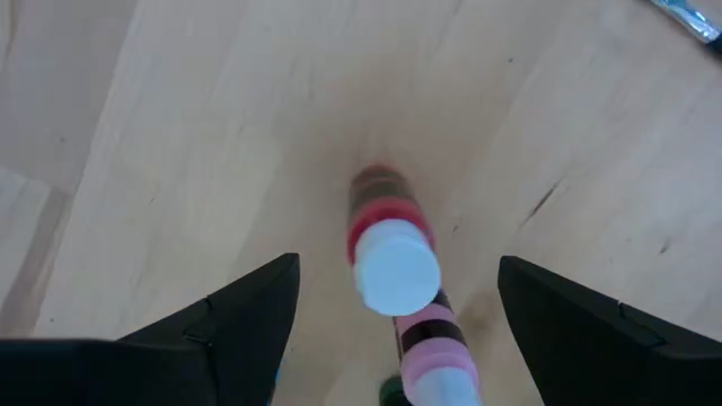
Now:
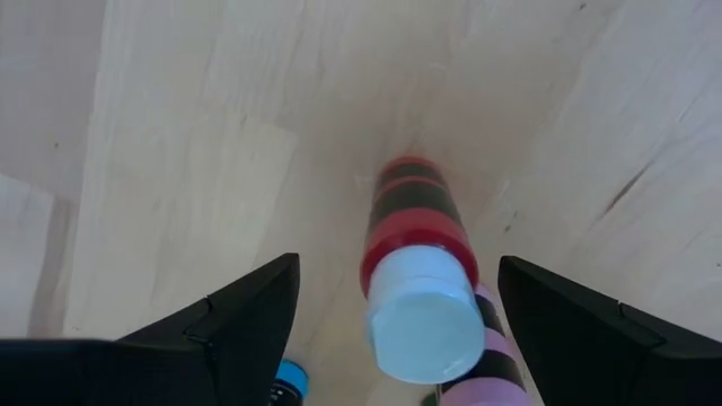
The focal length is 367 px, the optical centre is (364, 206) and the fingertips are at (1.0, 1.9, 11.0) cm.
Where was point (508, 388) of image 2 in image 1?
[456, 345]
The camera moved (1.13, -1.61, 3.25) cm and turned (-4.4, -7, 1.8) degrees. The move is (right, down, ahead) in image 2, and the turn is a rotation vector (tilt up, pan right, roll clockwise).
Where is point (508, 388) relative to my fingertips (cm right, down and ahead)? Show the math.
In image 1: (456, 345)
Lens distortion: small
Without the rotation = (456, 345) rotated by (4.4, 7, -1.8) degrees = (506, 315)
Parallax in y = 315 - 388 = -73 px
Pixels from centre = 315 - 206 = 109 px
Depth = (focal length * move down - pixels from centre * move ahead) / parallax = (367 * (-1.61) - 109 * 3.25) / (-73) = (-590.87 - 354.25) / (-73) = -945.12 / (-73) = 12.9 cm
Right of the camera = (x - centre x) * depth / focal length = (508 - 364) * 12.9 / 367 = 5.1 cm
Down from the camera = (y - centre y) * depth / focal length = (388 - 206) * 12.9 / 367 = 6.4 cm
From the fingertips = (right, down, depth) - fingertips = (5.1, 6.4, 12.9) - (1.0, 1.9, 11.0) = (4.1, 4.5, 1.9) cm
Would the fingertips close on that exact spot? no
